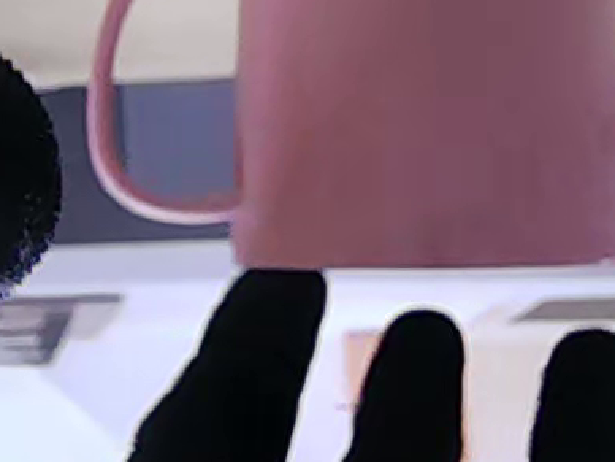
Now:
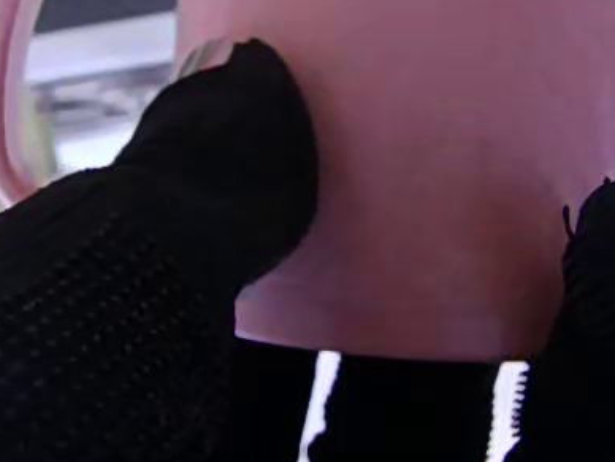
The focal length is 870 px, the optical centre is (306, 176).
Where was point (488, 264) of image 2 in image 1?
out of view
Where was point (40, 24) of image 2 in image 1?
out of view
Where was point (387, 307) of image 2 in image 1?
out of view
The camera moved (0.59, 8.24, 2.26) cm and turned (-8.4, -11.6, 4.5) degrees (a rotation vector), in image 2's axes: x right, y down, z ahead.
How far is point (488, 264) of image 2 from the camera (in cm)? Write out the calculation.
Match in image 1: out of view, so can't triangulate
Depth ≈ 10.8 cm
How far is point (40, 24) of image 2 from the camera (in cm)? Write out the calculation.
Match in image 1: out of view, so can't triangulate
Depth ≈ 61.1 cm
